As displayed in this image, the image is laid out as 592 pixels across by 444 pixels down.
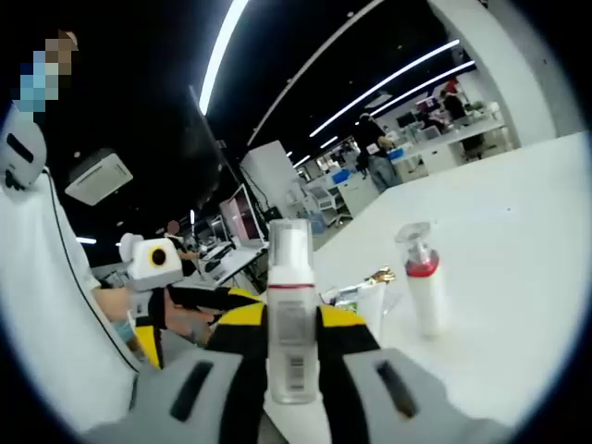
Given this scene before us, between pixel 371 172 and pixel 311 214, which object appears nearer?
pixel 371 172

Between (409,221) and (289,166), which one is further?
(289,166)

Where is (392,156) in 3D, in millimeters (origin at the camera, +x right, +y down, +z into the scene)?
(1381, -901, 2380)

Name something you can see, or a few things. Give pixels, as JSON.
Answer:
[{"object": "clear cap", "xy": [291, 268]}, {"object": "table", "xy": [518, 231]}]

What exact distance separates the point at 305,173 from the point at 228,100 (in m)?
3.150

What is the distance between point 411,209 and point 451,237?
305 mm

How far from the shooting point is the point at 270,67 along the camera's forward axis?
2.176 meters

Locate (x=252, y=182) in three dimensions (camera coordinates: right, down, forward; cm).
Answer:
(-112.6, -102.9, 510.1)

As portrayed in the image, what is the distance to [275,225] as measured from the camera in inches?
4.61

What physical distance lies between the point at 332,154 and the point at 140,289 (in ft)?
16.982

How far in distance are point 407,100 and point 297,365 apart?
5978 millimetres

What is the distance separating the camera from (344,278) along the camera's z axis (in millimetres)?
483

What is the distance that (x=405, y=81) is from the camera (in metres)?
3.599

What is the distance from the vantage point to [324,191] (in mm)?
3500

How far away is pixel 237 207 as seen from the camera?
846mm

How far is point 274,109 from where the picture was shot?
337.9 centimetres

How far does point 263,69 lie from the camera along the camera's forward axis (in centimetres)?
216.2

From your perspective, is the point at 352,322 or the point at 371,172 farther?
the point at 371,172
